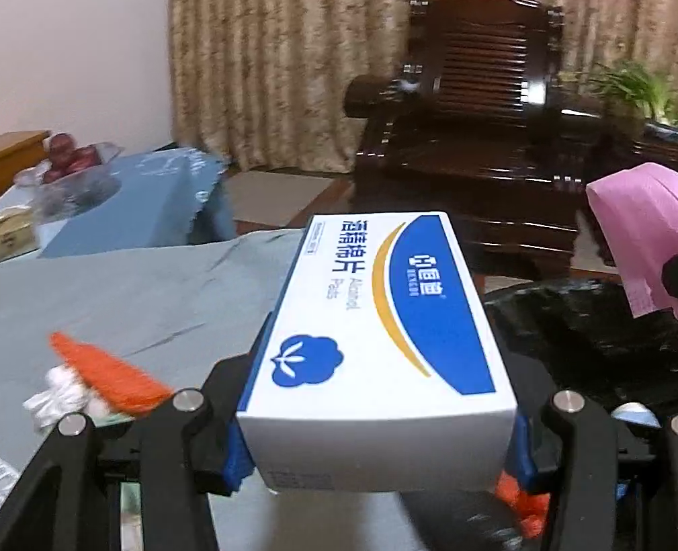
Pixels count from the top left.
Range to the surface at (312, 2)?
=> 1.84 meters
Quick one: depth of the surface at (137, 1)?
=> 1.82 meters
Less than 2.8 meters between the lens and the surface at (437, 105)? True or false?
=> True
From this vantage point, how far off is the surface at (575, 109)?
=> 1.00 meters
